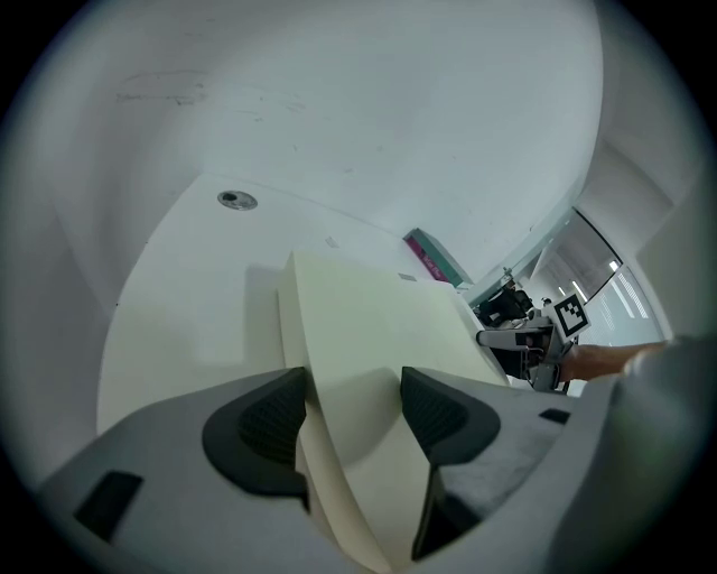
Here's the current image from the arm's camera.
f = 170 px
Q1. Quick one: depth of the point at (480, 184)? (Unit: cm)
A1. 50.9 centimetres

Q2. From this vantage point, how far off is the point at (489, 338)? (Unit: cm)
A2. 18.0 centimetres

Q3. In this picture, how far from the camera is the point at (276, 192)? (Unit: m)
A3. 0.320 metres

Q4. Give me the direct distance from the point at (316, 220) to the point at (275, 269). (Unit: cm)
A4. 18.3 centimetres

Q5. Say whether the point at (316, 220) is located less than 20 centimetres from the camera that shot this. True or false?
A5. false

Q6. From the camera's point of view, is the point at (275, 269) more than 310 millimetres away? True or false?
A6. false

